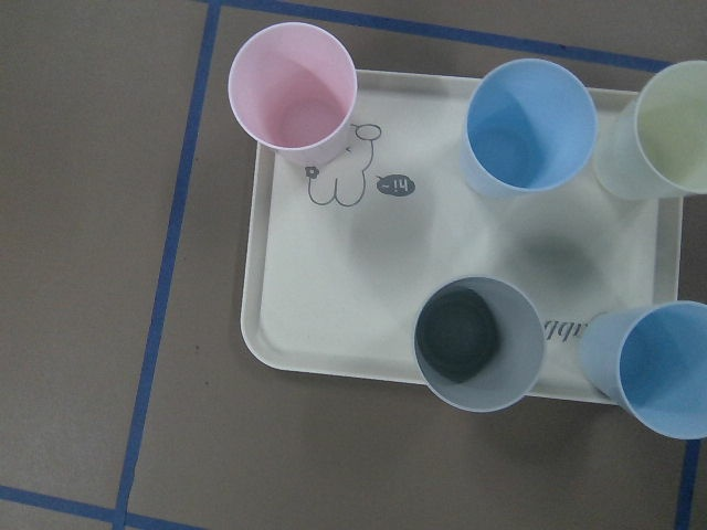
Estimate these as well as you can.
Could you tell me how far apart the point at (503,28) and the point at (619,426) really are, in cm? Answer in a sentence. It's about 30.6 centimeters.
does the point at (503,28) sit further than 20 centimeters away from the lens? yes
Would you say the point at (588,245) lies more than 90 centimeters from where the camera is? no
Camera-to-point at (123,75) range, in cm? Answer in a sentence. It's roughly 39.7 centimeters from the lens.
